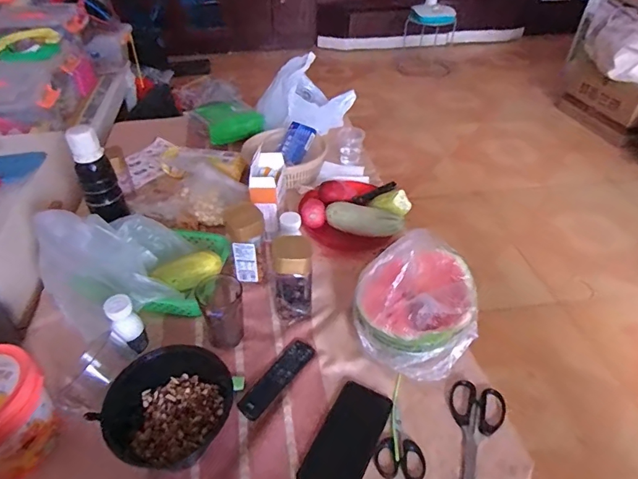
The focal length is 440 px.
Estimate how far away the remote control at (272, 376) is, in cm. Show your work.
Edges: (307, 342), (244, 415)
True size across the line of sight ~ 14.8 cm
Size in pixels = sqrt((307 - 244)**2 + (415 - 342)**2) = 96 px
Distance = focal length * true size / size in pixels = 440 * 14.8 / 96 = 67.8 cm
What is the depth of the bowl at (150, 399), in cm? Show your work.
Edges: (212, 351), (122, 461)
True size across the line of sight ~ 19.8 cm
Size in pixels = sqrt((212 - 122)**2 + (461 - 351)**2) = 142 px
Distance = focal length * true size / size in pixels = 440 * 19.8 / 142 = 61.4 cm
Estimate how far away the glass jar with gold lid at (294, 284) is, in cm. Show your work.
Edges: (291, 235), (291, 321)
True size across the line of sight ~ 14.6 cm
Size in pixels = 321 - 235 = 86 px
Distance = focal length * true size / size in pixels = 440 * 14.6 / 86 = 74.7 cm
